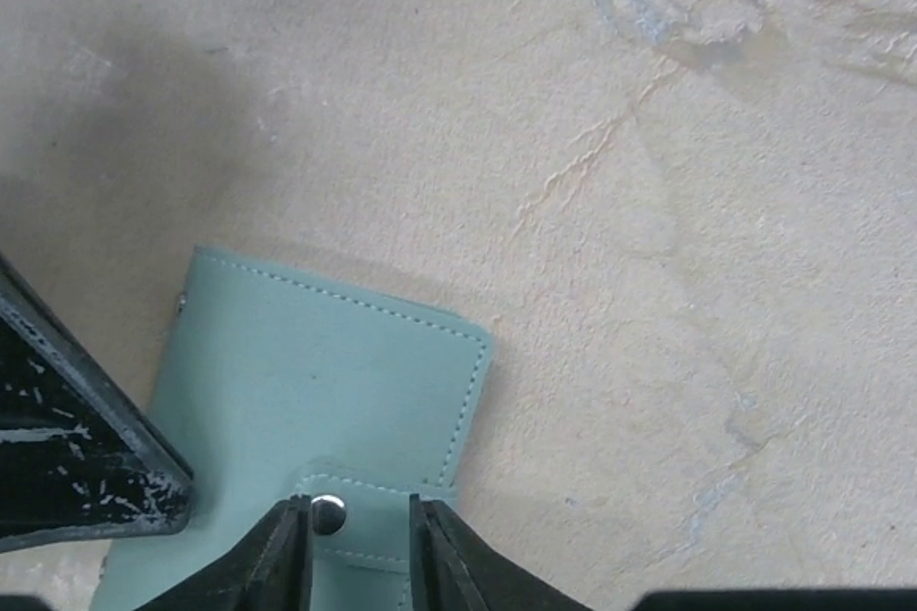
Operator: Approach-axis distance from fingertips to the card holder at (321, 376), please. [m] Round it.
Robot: 0.04 metres.
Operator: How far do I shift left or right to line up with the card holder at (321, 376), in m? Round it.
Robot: Left 0.01 metres.
